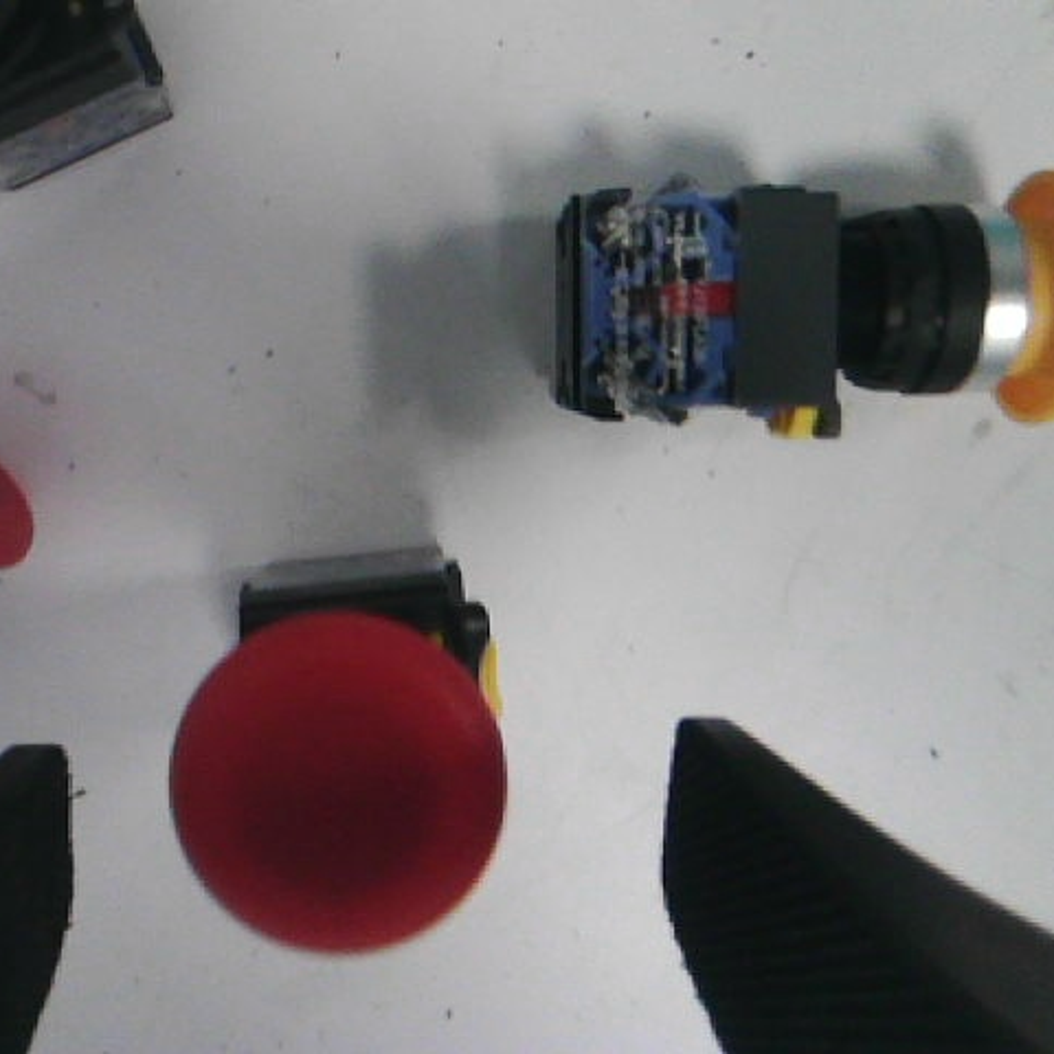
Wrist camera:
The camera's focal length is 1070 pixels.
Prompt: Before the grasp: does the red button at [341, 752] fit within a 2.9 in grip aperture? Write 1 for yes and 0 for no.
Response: 1

